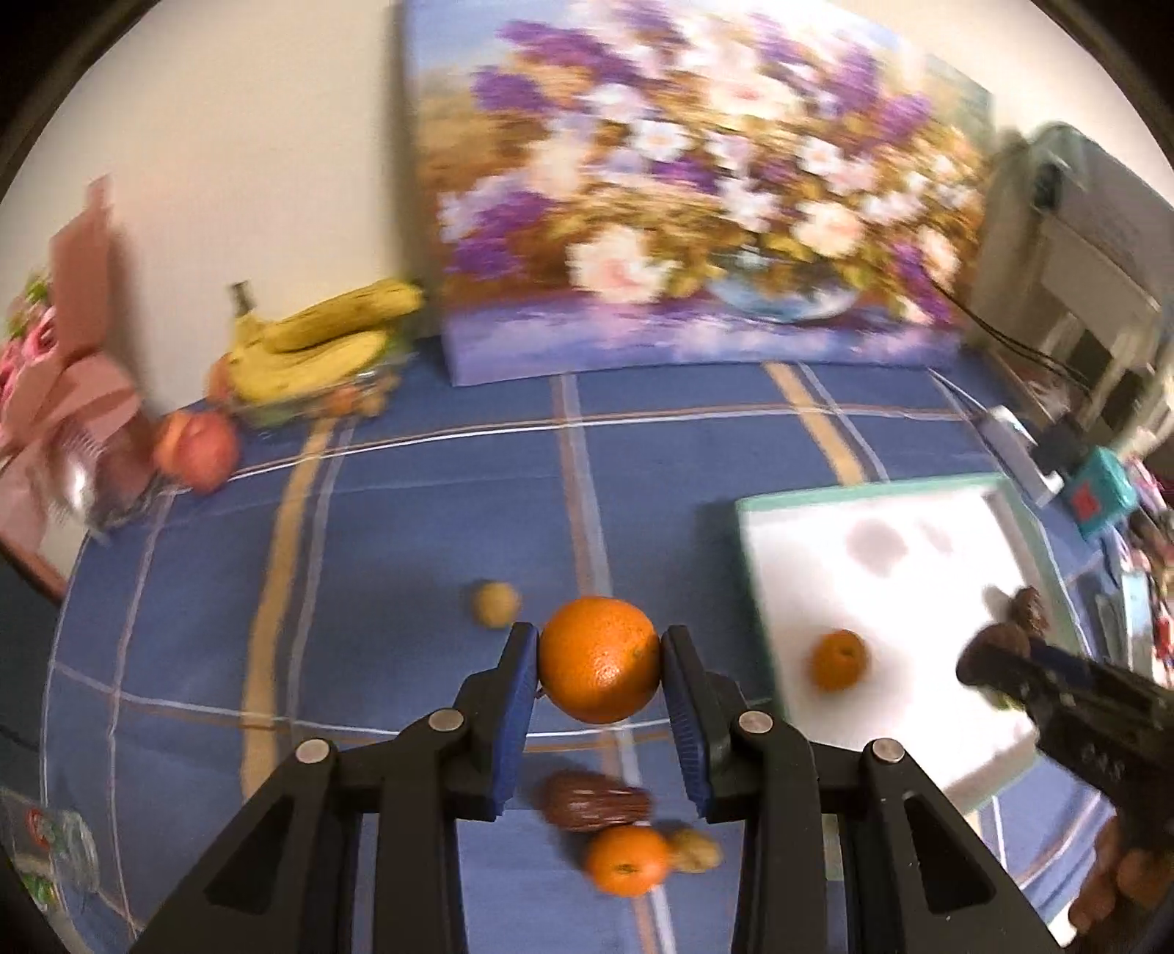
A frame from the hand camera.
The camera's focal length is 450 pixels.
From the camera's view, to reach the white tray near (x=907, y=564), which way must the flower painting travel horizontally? right
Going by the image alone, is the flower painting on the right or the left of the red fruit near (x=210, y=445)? right
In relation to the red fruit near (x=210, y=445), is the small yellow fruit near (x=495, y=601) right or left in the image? right
